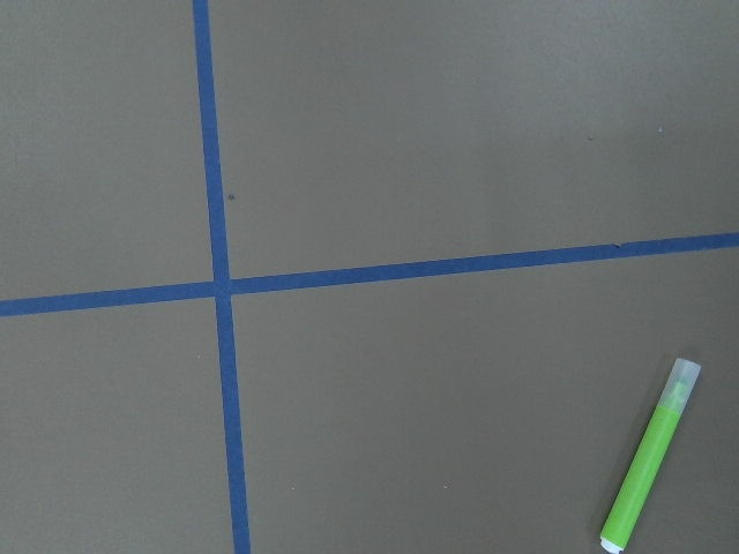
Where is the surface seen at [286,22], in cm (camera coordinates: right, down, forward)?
(-5.7, -17.6, 36.7)

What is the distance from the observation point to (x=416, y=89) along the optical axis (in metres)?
0.369

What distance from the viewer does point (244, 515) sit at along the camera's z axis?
0.337 meters

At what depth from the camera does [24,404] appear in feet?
1.095

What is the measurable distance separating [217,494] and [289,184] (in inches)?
8.05

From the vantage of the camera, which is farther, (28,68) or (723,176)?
(723,176)

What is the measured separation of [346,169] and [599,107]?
184mm

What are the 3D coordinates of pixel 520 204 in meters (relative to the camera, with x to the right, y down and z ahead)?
(0.103, -0.051, 0.367)

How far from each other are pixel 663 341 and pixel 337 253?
23.0cm

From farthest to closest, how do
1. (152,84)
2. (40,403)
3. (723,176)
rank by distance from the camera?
(723,176) > (152,84) > (40,403)

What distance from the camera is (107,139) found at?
0.351 meters

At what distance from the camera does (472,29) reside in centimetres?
37.6

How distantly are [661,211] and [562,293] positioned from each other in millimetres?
93

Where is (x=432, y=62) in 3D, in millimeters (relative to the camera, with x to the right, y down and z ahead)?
(44, -150, 372)

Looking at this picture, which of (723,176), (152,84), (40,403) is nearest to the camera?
(40,403)

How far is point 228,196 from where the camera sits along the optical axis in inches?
13.93

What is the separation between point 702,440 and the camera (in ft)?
1.188

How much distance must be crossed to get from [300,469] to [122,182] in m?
0.218

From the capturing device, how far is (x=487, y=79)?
0.374 meters

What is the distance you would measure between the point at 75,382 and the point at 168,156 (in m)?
0.156

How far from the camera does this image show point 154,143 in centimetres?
35.3

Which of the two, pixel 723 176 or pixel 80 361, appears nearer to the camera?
pixel 80 361
